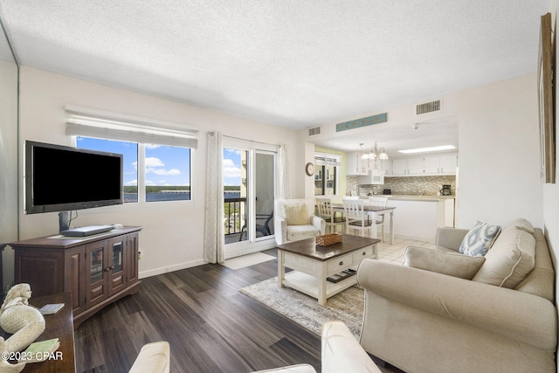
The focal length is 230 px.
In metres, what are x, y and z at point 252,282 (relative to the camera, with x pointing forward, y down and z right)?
(2.96, 1.23, -0.34)

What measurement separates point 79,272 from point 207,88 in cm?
236

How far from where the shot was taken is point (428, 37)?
1.94m

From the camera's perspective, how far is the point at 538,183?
248cm

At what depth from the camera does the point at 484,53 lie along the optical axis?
220cm

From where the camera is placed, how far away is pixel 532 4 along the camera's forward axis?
5.26 ft

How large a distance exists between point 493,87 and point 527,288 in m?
2.69

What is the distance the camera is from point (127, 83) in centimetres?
279

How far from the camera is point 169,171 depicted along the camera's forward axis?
344cm

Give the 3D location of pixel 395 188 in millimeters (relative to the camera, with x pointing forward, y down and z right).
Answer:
(7875, 59, 3933)

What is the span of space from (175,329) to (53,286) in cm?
105

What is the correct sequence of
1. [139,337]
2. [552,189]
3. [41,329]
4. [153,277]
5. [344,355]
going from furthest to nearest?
[153,277], [139,337], [552,189], [41,329], [344,355]

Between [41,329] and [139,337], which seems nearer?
[41,329]

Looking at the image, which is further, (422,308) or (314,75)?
(314,75)

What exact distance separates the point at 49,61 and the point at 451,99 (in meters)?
4.62

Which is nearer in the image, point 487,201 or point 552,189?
point 552,189

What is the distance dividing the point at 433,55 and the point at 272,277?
10.0ft

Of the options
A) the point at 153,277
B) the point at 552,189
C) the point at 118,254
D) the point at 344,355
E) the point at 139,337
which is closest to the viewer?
the point at 344,355

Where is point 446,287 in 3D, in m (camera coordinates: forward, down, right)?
(1.25, 0.54, 0.90)

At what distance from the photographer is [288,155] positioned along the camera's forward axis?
16.3ft

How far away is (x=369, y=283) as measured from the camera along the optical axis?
152 centimetres

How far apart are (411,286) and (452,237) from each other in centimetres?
194

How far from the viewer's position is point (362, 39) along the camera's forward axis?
1.97 meters
